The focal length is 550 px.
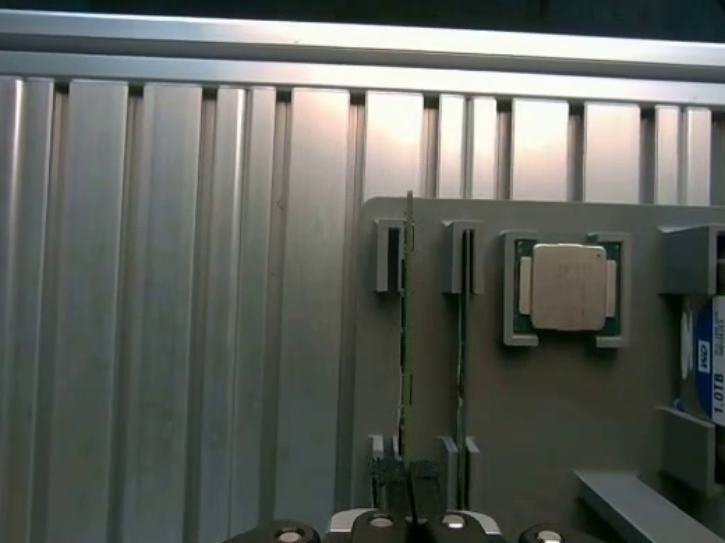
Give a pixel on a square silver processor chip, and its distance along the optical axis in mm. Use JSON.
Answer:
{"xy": [568, 287], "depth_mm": 270}

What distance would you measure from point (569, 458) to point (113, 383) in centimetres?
24.2

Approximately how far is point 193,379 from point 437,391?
12.8cm

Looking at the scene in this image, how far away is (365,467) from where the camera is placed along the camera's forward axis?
28.5 centimetres

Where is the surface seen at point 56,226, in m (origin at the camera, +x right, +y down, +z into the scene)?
(-0.163, -0.024, 0.295)

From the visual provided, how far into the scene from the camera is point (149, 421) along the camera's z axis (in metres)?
0.29

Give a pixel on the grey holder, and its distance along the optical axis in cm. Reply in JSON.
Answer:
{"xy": [559, 419], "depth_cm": 28.2}

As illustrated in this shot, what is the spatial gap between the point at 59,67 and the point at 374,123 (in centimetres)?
17.2

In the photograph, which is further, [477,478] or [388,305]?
[388,305]

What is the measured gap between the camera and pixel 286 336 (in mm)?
291

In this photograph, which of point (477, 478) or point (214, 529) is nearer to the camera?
point (477, 478)

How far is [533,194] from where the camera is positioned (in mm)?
293

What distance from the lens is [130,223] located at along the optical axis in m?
0.29

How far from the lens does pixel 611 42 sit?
0.975 feet

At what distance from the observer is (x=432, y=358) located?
0.927ft

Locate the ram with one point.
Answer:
[407, 350]

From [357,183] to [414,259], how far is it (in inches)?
2.06

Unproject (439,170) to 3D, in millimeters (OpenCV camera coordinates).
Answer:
(42, -54, 295)

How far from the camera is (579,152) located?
0.30m
